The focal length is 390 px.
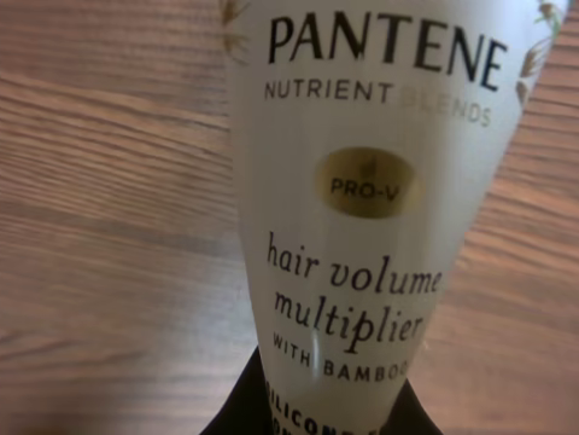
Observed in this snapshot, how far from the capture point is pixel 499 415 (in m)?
0.268

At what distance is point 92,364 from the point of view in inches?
10.80

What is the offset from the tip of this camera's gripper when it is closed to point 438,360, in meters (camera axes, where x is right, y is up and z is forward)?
(0.095, -0.062, 0.161)

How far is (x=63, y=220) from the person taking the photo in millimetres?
240

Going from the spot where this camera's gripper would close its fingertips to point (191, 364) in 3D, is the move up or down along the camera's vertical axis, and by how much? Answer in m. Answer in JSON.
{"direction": "down", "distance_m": 0.066}

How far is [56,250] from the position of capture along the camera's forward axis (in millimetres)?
247

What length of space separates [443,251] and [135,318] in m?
0.248

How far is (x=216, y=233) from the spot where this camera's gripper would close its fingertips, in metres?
0.151

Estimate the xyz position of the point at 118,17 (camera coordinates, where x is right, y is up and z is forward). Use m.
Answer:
(-0.086, 0.101, 0.201)

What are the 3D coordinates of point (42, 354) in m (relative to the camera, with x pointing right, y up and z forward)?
(-0.168, -0.094, 0.275)

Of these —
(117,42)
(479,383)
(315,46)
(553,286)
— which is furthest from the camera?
(479,383)

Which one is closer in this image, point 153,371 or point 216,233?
point 216,233

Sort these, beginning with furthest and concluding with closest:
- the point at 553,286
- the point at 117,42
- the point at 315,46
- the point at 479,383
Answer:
the point at 479,383
the point at 553,286
the point at 117,42
the point at 315,46

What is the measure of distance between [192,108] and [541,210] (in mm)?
205

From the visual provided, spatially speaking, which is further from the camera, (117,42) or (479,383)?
(479,383)

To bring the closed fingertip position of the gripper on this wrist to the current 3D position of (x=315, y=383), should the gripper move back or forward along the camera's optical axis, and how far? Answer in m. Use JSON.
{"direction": "back", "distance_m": 0.040}

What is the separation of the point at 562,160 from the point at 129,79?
0.786 feet

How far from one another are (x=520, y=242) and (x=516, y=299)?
39 millimetres

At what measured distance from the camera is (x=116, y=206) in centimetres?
23.5

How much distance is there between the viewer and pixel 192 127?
0.217 m

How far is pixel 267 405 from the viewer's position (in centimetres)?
6.3

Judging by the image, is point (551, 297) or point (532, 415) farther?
point (532, 415)

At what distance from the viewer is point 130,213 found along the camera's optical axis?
23.6 cm

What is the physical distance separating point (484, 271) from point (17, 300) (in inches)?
11.68

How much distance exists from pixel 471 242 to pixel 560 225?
53mm

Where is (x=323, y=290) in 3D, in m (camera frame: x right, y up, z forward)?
(0.005, -0.009, 0.051)

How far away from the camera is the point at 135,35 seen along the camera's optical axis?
204mm
